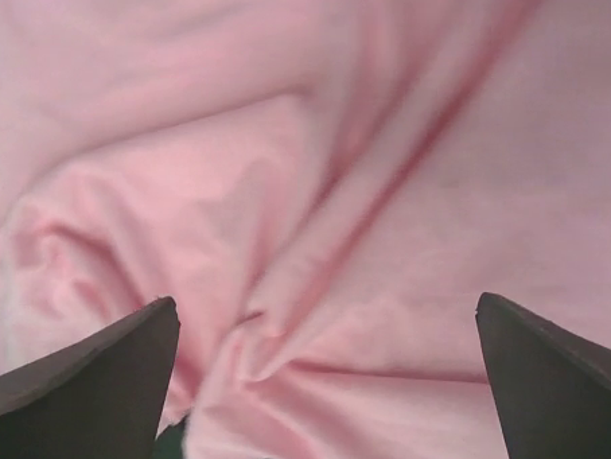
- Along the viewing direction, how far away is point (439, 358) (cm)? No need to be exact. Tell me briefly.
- Depth: 25 centimeters.
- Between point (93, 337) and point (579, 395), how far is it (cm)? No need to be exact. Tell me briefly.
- Roughly 10 centimeters.
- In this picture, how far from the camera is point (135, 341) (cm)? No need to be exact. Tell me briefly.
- About 12 centimeters.
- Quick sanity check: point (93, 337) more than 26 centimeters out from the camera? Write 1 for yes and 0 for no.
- 0
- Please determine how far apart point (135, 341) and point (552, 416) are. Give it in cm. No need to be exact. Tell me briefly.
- That's roughly 9 centimeters.
